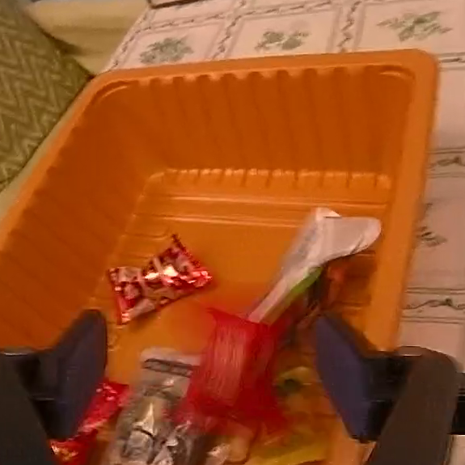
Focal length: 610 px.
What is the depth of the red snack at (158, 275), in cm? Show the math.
Actual span ≈ 4.8 cm
Edge pixels: (115, 296), (194, 258)
Apparent span = √((194 - 115)² + (296 - 258)²) = 88 px
Depth = focal length · actual span / apparent span = 610 · 4.8 / 88 = 33.3 cm
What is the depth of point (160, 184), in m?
0.387
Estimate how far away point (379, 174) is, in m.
0.326
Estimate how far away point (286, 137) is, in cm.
34.0
